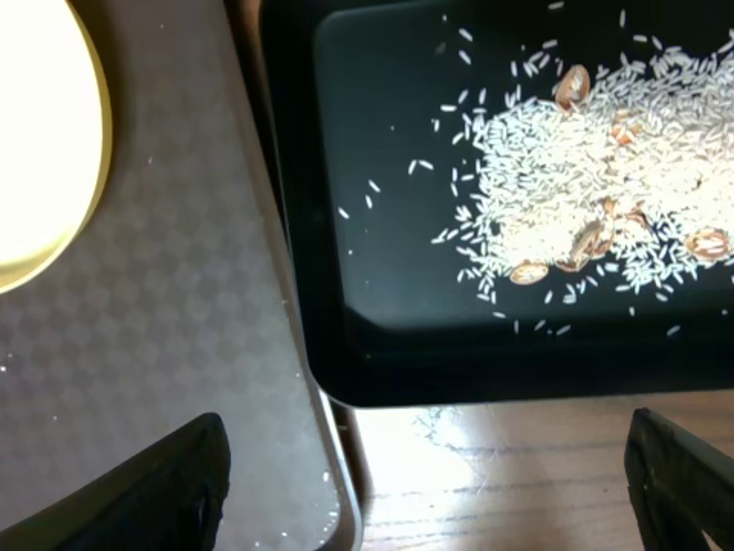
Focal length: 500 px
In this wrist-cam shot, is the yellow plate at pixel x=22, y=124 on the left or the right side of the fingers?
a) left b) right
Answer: a
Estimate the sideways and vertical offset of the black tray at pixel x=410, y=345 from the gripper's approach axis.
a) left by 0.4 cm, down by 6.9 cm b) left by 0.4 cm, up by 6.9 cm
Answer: a
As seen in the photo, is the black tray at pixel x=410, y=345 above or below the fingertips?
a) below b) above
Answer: b
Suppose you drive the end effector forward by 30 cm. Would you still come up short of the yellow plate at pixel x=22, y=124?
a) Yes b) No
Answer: b
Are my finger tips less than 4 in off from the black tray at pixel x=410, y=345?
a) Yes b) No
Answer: b
